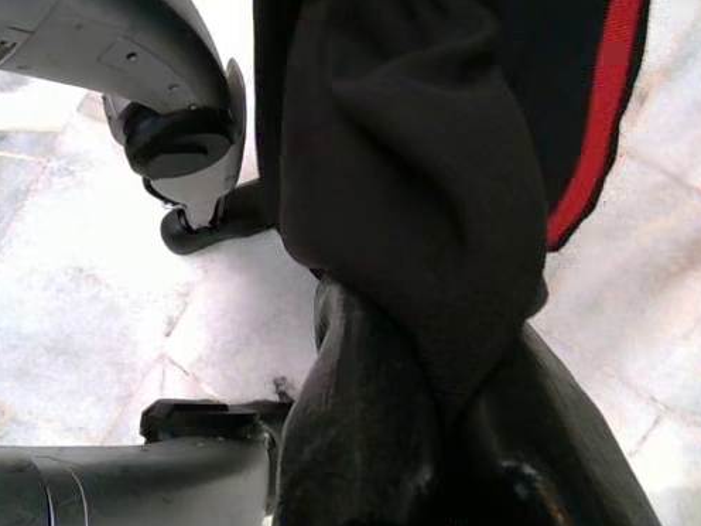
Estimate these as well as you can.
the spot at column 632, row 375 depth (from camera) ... 70.2 cm
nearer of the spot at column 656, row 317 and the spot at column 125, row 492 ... the spot at column 125, row 492
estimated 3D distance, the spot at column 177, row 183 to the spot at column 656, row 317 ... 60.1 cm
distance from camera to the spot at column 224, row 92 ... 40.2 cm
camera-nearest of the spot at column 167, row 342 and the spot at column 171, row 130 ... the spot at column 171, row 130
